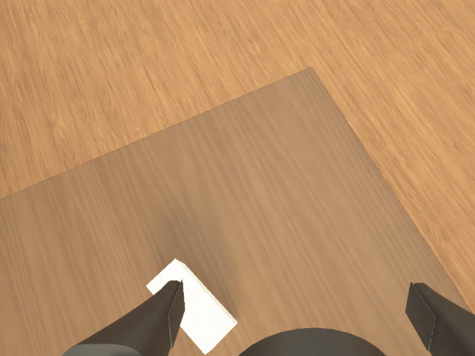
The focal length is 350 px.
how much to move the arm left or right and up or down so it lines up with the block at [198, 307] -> left by 79mm; down by 121mm
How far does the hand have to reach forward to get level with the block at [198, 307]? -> about 143mm
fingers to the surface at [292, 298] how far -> about 232mm
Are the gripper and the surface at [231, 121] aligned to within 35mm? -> no
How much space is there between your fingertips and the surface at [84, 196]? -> about 350mm
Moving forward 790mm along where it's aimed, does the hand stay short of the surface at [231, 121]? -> no
